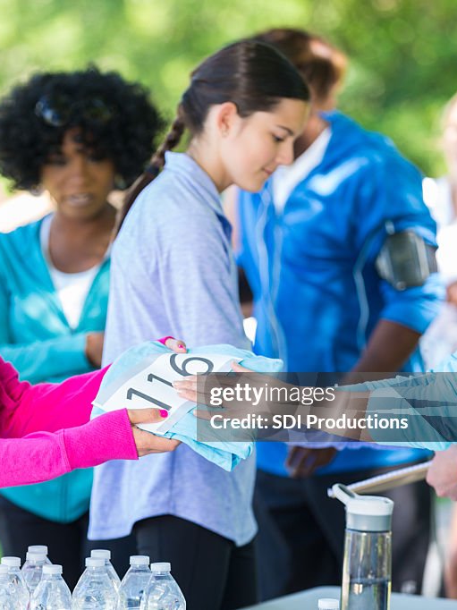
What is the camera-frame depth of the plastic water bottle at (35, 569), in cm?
442.1
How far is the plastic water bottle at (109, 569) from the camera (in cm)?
438.8
